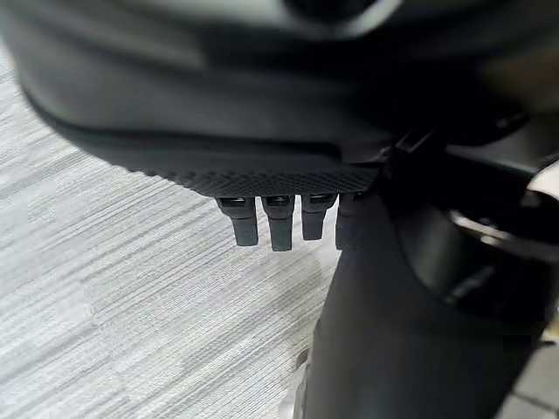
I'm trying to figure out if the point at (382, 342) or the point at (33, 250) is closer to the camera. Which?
point at (382, 342)

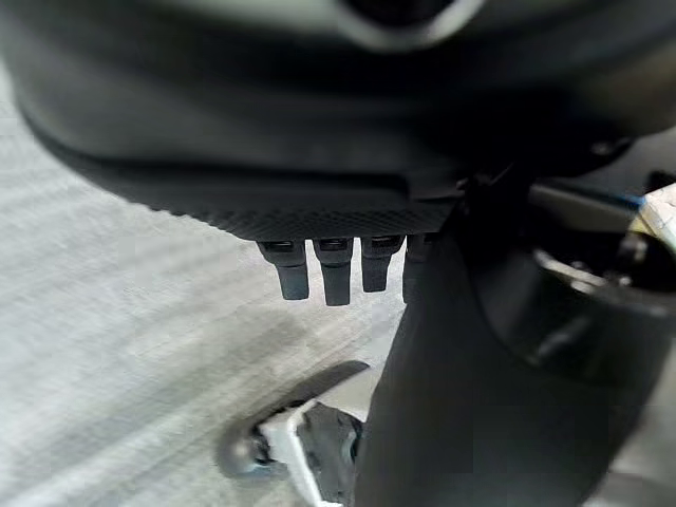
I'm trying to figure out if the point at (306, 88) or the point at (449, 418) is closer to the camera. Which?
point at (306, 88)

